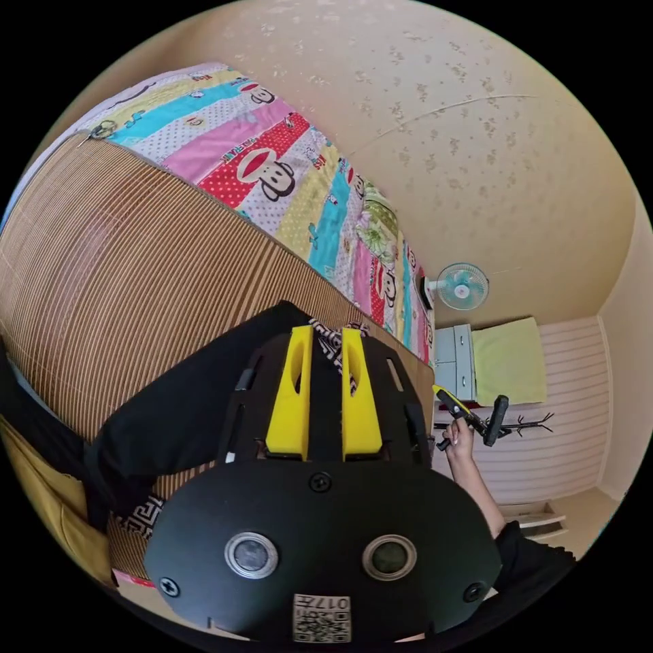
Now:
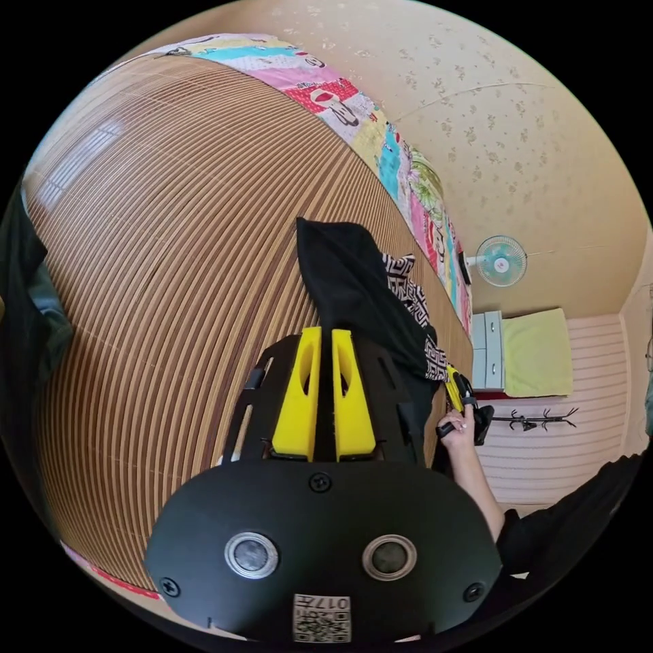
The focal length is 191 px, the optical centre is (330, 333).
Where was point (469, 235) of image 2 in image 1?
[430, 260]
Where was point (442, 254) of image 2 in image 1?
[392, 298]
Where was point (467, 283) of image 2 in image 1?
[428, 309]
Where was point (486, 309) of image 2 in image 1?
[454, 324]
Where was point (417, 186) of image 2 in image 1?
[366, 232]
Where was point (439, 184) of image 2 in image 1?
[393, 221]
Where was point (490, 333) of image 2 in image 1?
[459, 346]
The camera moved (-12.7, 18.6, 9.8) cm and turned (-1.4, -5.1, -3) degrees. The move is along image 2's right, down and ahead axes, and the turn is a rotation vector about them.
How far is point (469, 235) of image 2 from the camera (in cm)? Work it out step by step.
Match in image 1: (430, 260)
Lens distortion: too large to triangulate
Depth by eye ≈ 110.6 cm
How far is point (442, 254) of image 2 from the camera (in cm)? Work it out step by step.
Match in image 1: (392, 298)
Lens distortion: too large to triangulate
Depth by eye ≈ 73.2 cm
